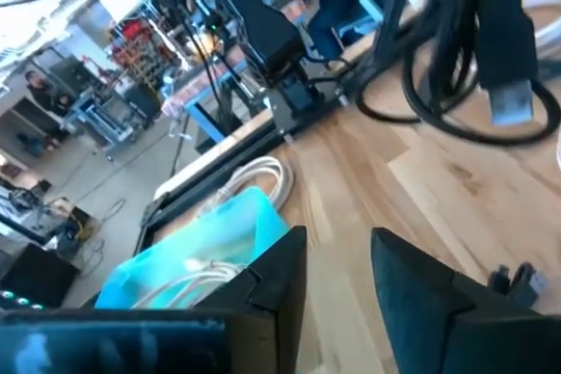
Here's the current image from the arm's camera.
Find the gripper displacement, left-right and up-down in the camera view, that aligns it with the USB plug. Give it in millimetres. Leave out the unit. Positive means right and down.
[+52, -58]

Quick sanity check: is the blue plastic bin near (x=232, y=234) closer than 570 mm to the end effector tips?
yes

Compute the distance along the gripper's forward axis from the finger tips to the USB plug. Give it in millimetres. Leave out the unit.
17

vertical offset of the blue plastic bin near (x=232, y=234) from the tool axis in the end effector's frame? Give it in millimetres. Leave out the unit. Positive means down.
+144

